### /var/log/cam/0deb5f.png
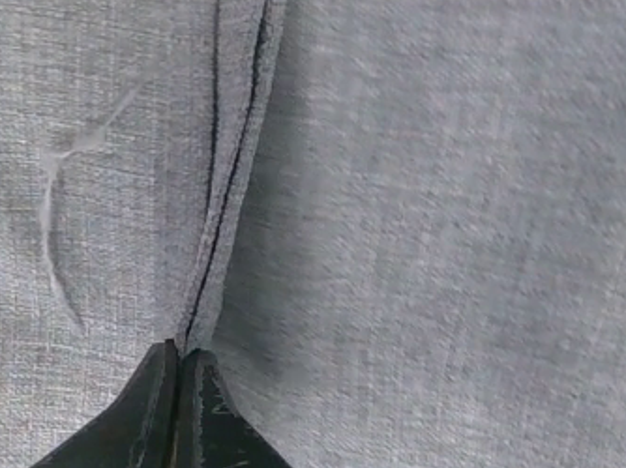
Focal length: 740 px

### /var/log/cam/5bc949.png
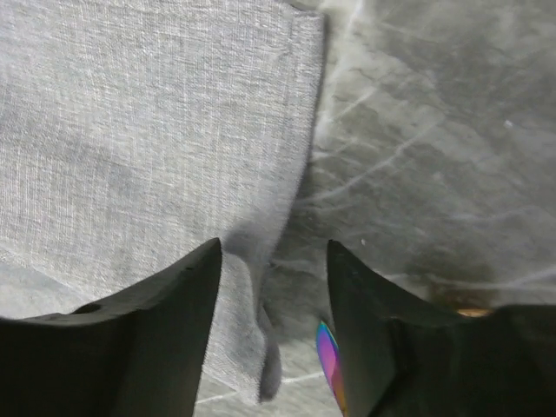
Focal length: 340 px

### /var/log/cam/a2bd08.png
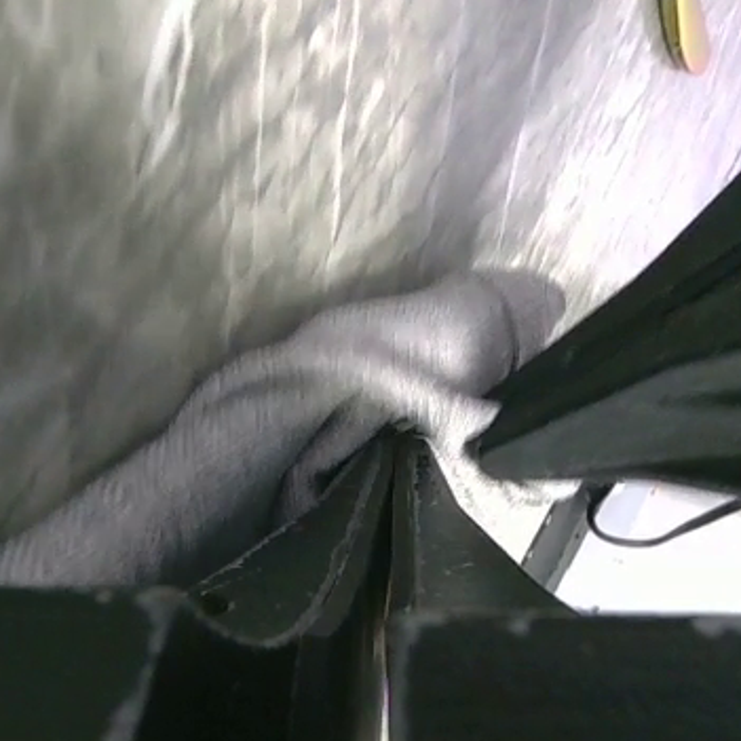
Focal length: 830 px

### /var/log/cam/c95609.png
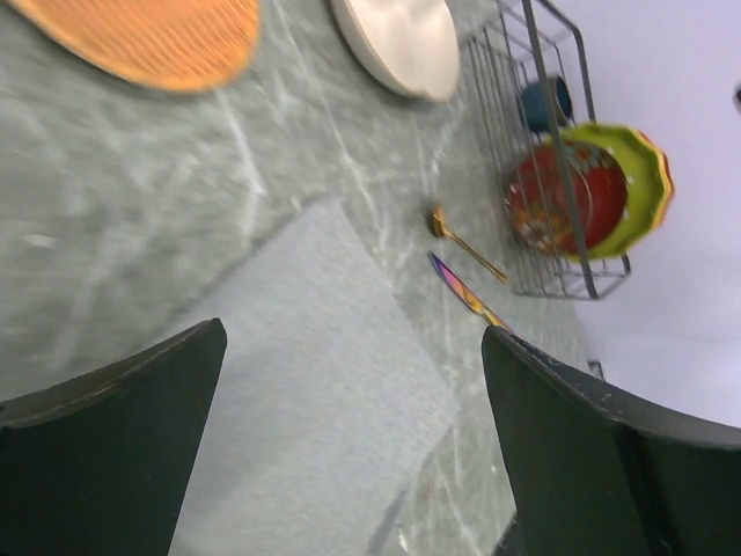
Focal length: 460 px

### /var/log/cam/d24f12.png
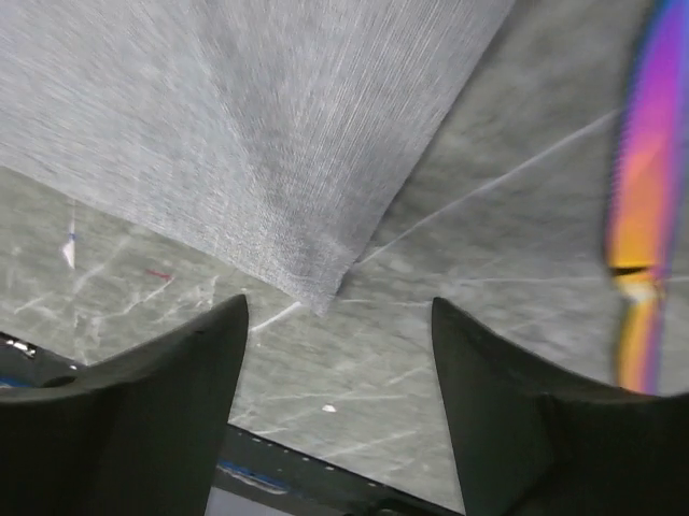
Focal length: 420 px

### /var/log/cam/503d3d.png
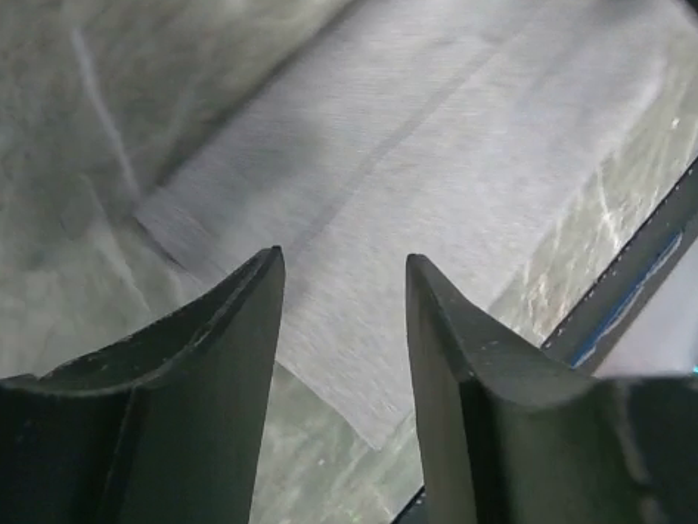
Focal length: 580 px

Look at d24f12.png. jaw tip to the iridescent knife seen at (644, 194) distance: 115 mm.
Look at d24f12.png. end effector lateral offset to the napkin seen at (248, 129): 35 mm to the left.
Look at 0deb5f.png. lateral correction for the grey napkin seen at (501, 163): Right.
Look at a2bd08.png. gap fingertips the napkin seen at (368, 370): 29 mm.
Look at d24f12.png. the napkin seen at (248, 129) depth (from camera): 160 mm.
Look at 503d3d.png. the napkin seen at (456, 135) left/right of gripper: Right.
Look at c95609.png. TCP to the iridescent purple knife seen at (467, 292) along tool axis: 256 mm.
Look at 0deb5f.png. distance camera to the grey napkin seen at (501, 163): 136 mm.
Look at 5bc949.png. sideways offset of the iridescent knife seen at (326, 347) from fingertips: 28 mm to the right.
